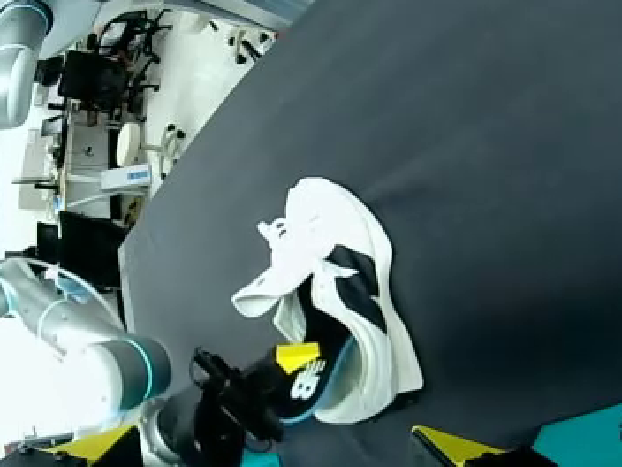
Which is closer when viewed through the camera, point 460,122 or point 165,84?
point 460,122

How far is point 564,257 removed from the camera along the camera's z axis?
0.282 m

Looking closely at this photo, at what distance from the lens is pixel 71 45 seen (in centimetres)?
63.5

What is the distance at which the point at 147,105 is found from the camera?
3278mm

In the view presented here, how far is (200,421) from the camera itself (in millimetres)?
289

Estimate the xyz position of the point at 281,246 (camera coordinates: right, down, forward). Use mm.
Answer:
(-31, 14, 404)

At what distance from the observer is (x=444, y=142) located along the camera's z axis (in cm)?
38.1

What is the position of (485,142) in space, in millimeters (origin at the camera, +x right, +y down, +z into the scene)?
(178, -98, 347)

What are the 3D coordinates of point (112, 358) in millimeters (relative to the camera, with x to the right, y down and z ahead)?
(-215, 130, 346)

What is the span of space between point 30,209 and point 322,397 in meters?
3.546

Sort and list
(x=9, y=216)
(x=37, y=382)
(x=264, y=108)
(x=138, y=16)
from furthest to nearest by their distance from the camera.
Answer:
(x=138, y=16)
(x=9, y=216)
(x=37, y=382)
(x=264, y=108)

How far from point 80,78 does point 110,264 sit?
172.3 centimetres

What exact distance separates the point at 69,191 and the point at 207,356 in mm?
3155

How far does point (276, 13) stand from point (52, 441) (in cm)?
282.5

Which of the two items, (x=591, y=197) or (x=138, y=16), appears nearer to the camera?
(x=591, y=197)

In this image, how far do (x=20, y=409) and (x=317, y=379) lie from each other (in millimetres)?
3035

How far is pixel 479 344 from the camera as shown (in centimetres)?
33.1

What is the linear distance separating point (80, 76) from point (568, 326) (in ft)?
11.491

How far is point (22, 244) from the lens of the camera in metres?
2.606

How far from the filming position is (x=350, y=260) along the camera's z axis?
0.392m

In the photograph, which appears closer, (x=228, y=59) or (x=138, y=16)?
(x=228, y=59)

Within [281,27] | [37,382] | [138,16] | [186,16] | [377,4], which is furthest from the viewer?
[138,16]

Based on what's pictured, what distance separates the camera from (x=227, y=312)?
2.110 feet
